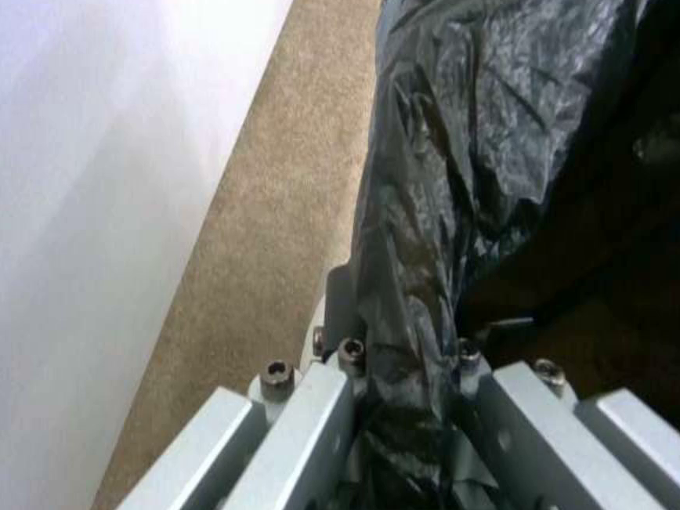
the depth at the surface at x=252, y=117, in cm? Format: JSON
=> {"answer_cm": 51.2}
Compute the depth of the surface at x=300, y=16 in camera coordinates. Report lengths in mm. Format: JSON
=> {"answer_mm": 622}
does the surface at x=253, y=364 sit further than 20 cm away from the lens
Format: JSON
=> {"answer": true}
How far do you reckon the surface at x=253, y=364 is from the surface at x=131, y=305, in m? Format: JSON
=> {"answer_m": 0.130}
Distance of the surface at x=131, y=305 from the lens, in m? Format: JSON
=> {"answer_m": 0.287}
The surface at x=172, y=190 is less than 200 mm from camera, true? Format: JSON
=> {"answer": false}
